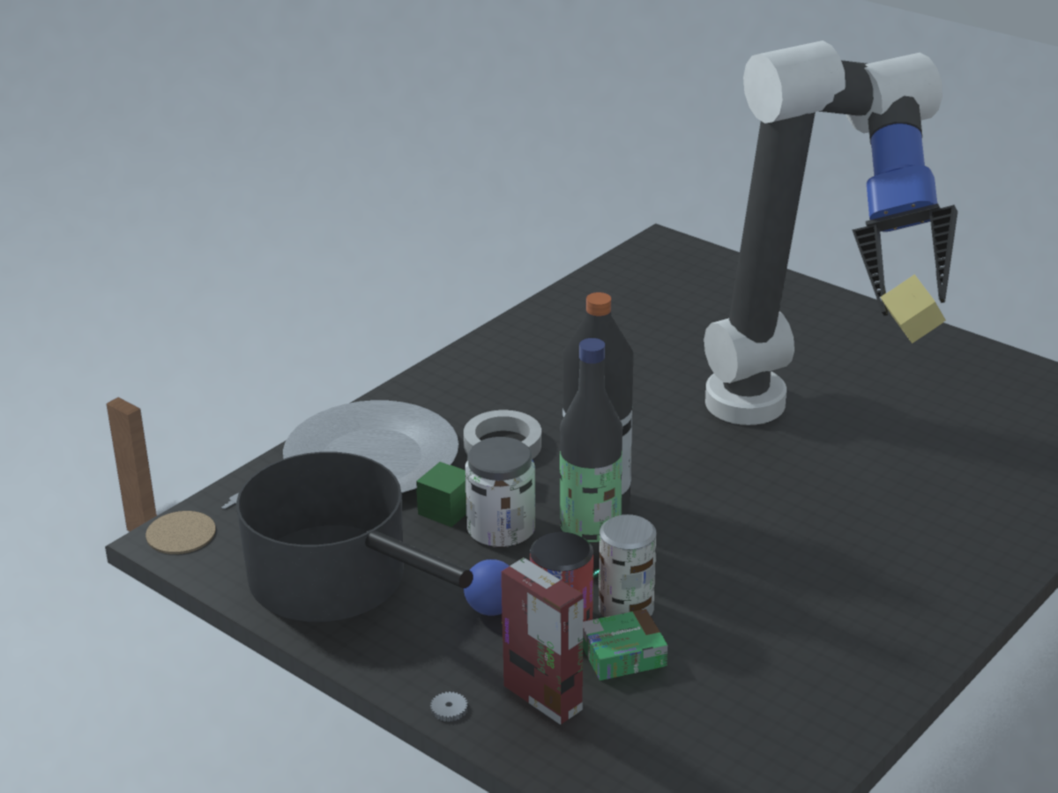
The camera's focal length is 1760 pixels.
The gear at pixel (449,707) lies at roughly 1.97 meters from the camera.
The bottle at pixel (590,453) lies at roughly 2.11 meters from the camera.
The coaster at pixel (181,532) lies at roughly 2.26 meters from the camera.
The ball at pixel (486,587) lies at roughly 2.08 meters from the camera.
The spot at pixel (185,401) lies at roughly 4.26 meters from the camera.
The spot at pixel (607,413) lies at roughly 2.10 meters from the camera.
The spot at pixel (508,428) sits 2.46 meters from the camera.
